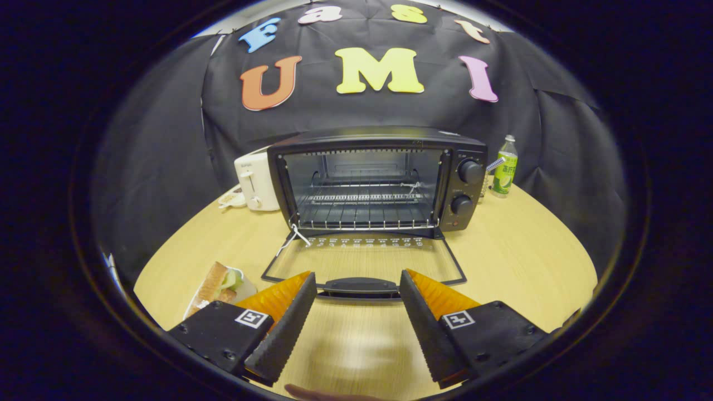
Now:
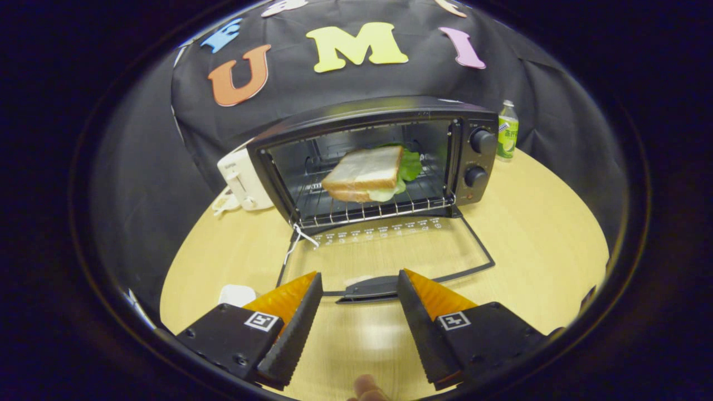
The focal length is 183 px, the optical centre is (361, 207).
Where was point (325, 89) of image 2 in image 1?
[343, 110]
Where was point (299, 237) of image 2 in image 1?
[295, 236]
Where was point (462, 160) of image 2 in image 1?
[449, 188]
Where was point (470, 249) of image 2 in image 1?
[447, 268]
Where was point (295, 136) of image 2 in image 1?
[310, 149]
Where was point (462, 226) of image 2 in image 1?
[442, 247]
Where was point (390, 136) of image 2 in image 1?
[393, 162]
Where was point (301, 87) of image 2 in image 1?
[321, 104]
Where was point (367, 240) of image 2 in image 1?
[354, 248]
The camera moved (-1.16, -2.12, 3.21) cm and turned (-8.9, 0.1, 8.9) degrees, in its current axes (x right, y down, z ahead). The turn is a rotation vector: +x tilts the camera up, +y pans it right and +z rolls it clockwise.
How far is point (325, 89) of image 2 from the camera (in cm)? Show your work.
In image 1: (343, 110)
Lens distortion: too large to triangulate
Depth ~ 48.4 cm
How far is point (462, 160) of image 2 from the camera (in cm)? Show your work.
In image 1: (449, 188)
Lens distortion: too large to triangulate
Depth ~ 20.1 cm
